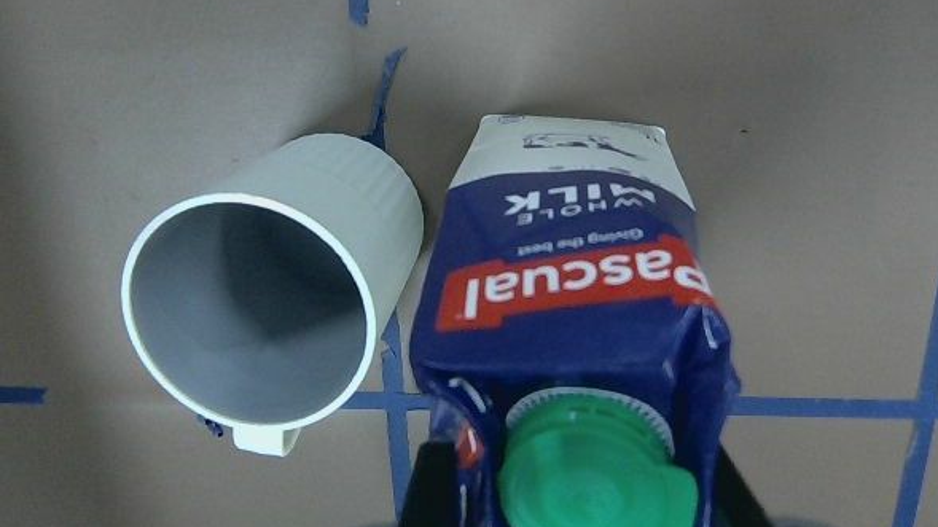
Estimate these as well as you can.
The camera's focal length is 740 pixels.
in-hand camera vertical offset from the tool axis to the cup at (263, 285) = 16 mm up
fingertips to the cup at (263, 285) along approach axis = 148 mm
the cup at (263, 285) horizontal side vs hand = left
